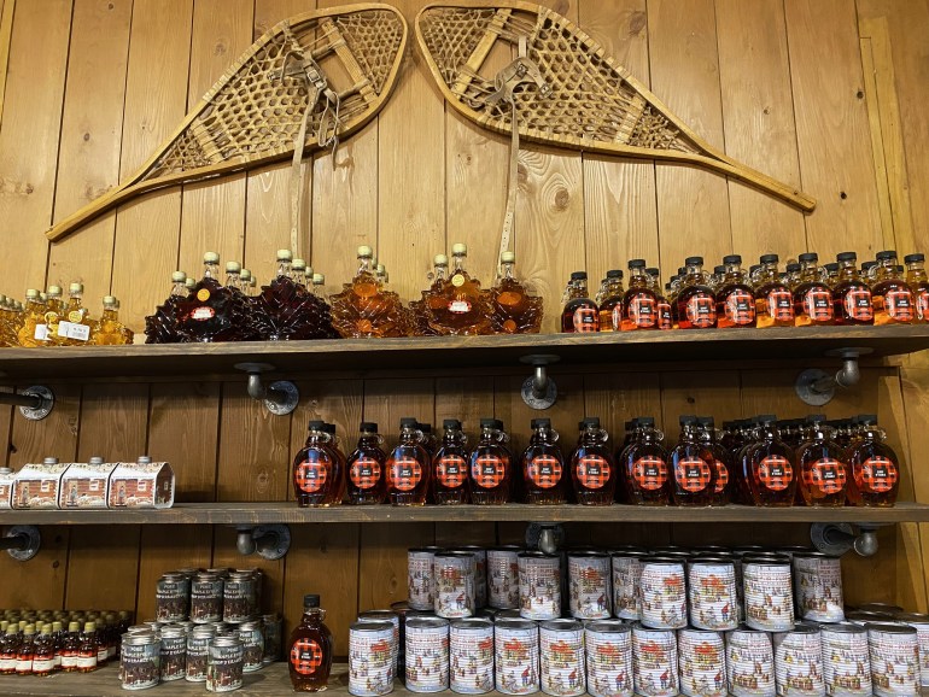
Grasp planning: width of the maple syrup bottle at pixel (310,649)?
I'd put it at 0.2 feet.

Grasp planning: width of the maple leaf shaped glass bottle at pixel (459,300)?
I'd put it at 0.3 feet.

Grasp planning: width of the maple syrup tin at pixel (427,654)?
I'd put it at 0.2 feet.

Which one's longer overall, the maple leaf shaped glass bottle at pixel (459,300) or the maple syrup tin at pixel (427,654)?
The maple leaf shaped glass bottle, at its longest.

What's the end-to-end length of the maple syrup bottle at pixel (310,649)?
About 0.5 feet, I think.

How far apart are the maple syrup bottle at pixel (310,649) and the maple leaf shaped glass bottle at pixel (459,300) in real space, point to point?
roughly 2.1 feet

